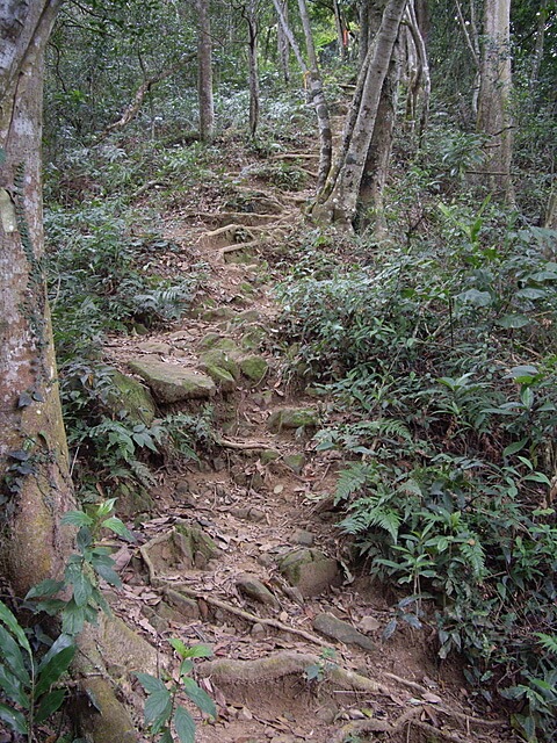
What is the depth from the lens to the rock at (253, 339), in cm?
590.6
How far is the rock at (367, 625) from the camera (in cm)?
350.9
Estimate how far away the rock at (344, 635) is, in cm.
344.1
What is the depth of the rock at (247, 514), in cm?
430.1
